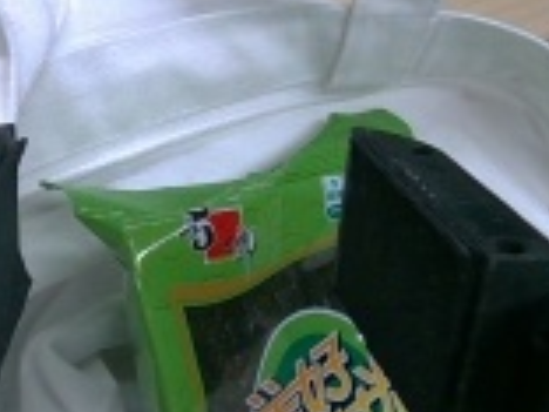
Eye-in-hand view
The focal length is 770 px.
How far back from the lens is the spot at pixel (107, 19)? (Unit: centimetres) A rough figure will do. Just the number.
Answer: 19
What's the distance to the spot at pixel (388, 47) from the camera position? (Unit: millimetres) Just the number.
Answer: 221
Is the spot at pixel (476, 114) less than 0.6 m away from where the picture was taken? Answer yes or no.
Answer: yes
